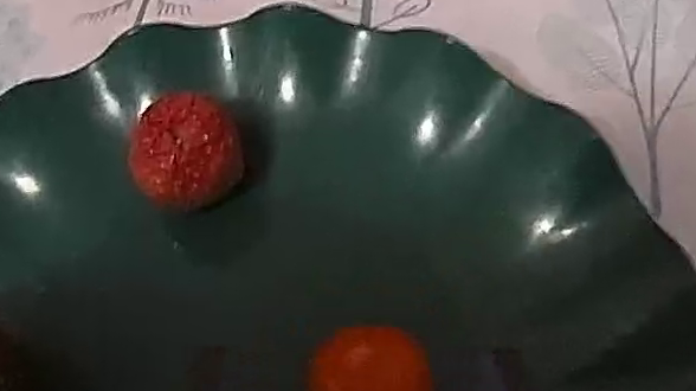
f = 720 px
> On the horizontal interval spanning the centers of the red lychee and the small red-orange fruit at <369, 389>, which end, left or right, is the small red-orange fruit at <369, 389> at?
right
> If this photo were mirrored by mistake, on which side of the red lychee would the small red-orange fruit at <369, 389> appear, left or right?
left
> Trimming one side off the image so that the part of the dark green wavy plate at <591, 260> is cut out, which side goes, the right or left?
right
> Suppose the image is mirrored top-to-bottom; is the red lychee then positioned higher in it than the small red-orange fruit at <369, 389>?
no
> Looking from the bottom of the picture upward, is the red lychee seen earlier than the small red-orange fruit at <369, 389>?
no
